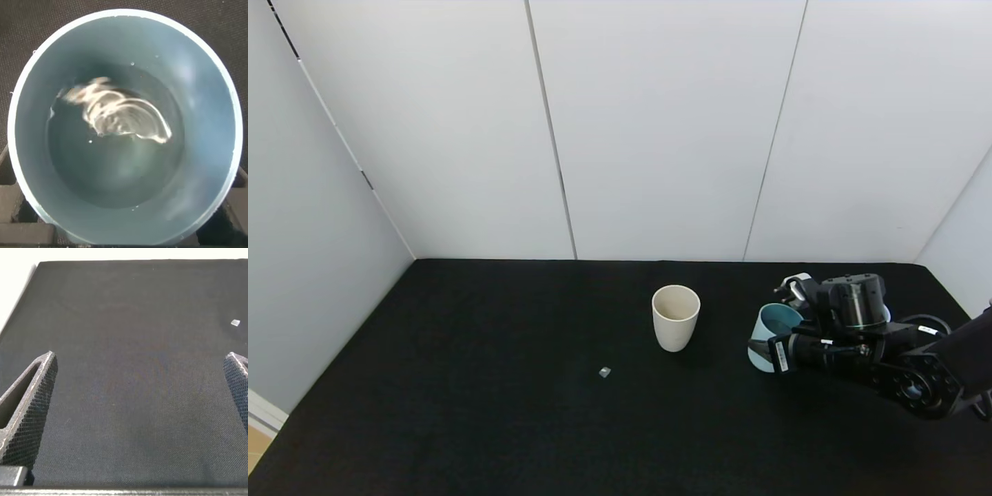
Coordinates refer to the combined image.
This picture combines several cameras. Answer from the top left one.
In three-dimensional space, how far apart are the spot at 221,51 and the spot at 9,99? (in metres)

0.170 metres.

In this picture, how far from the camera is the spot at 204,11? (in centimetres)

19.0 centimetres.

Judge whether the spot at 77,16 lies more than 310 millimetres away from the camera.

Nope.

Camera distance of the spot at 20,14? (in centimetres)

17.2 centimetres.

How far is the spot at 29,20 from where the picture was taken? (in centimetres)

17.2 centimetres.

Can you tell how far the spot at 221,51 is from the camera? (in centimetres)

18.8 centimetres.

